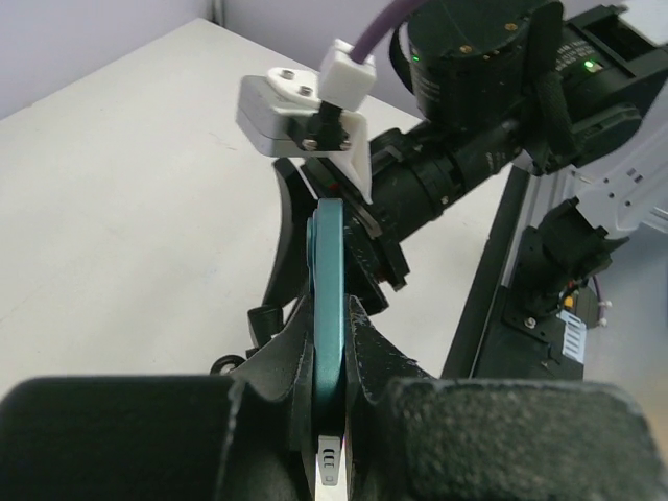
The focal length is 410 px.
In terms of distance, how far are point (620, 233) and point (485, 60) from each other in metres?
0.377

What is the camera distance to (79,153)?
0.572 m

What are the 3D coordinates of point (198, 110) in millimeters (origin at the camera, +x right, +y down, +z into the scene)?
(-228, -243, 675)

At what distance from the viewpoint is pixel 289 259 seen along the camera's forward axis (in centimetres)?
27.9

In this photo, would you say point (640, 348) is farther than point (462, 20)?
Yes

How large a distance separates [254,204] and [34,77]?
0.378m

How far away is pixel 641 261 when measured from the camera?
67.2 cm

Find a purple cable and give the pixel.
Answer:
(378, 36)

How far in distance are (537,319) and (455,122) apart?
16.50 inches

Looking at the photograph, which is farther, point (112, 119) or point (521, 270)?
point (112, 119)

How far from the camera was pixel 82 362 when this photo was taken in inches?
16.46

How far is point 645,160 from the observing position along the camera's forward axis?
42.1 centimetres

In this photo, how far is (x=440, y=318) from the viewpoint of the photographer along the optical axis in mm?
533

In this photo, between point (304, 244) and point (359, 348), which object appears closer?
point (359, 348)

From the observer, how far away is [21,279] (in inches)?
17.90

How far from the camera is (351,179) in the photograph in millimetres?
216

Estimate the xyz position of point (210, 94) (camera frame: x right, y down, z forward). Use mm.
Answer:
(-218, -281, 703)

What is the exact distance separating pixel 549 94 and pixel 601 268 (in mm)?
354
